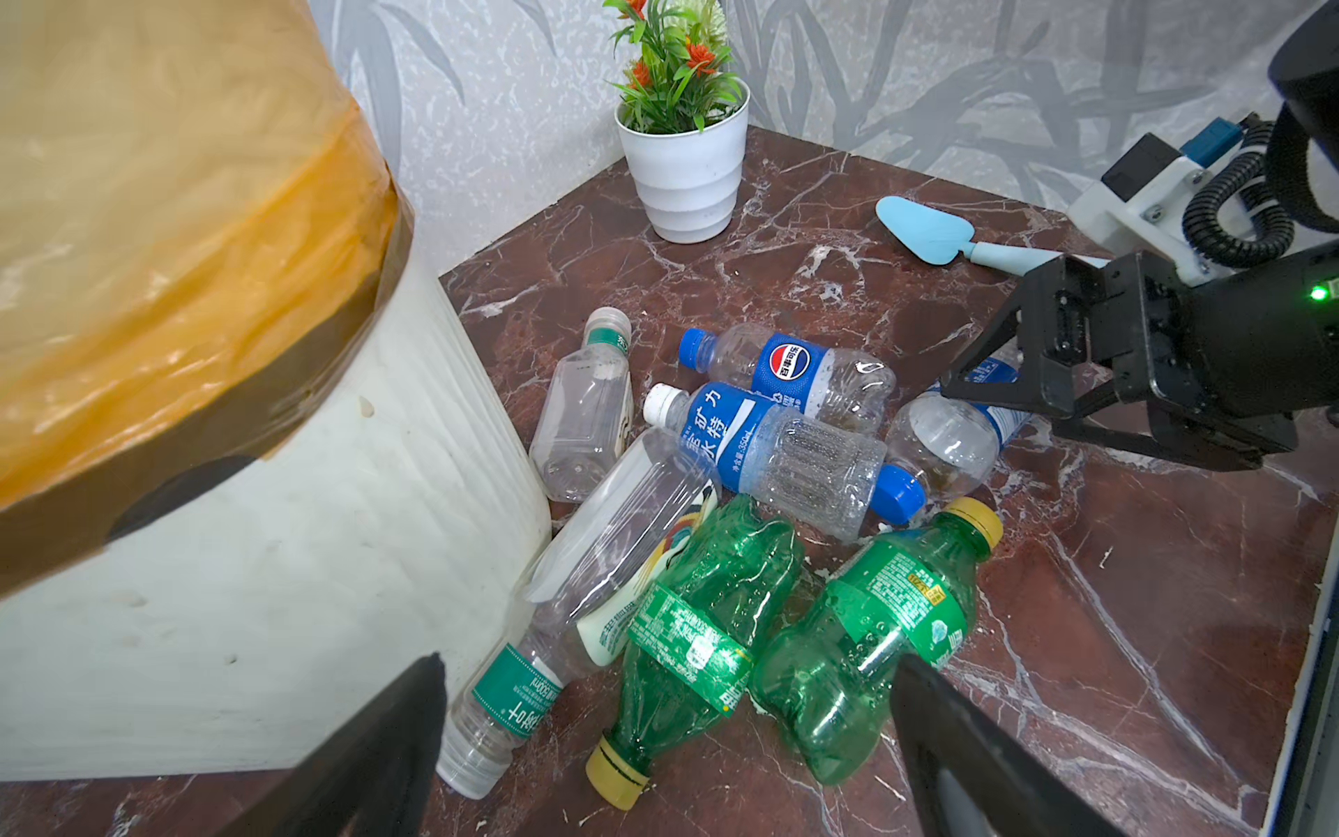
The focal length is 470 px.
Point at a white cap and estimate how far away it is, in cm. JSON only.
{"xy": [662, 393], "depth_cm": 33.7}
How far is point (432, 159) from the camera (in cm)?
50.8
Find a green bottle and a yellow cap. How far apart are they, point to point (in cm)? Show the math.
Green bottle: at (899, 605), depth ≈ 22.3 cm
Yellow cap: at (611, 774), depth ≈ 22.7 cm
Offset in the image plane ≈ 15.8 cm
Depth offset = 22.7 - 22.3 = 0.4 cm
Distance = sqrt(offset in the image plane^2 + depth offset^2) = sqrt(15.8^2 + 0.4^2) = 15.8 cm
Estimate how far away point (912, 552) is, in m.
0.240
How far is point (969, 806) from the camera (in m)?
0.077
